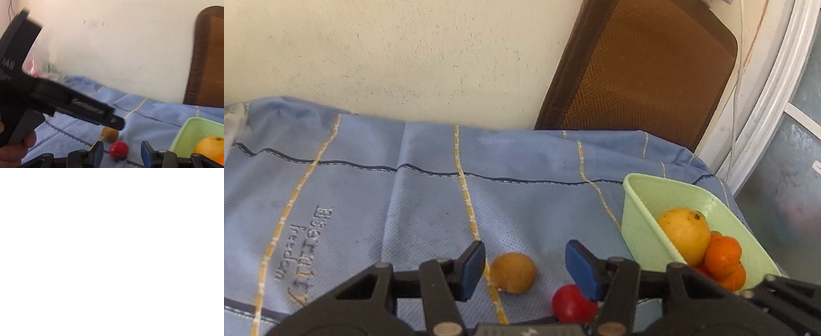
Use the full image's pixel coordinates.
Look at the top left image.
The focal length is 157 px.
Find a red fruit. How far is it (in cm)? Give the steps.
Location: (119, 150)
Opposite edges: (108, 150), (128, 150)
Size in pixels = 128 - 108 = 20 px
Actual size ≈ 2.8 cm
Depth = focal length × actual size / size in pixels = 157 × 2.8 / 20 = 22.0 cm
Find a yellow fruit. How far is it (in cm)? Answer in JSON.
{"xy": [213, 146], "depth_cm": 17.4}
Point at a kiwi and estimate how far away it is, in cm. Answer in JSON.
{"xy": [111, 133], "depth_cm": 25.0}
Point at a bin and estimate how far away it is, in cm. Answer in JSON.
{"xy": [188, 132], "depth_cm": 23.0}
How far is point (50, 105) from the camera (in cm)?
11.9
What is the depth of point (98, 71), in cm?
51.5
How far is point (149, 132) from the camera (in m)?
0.29
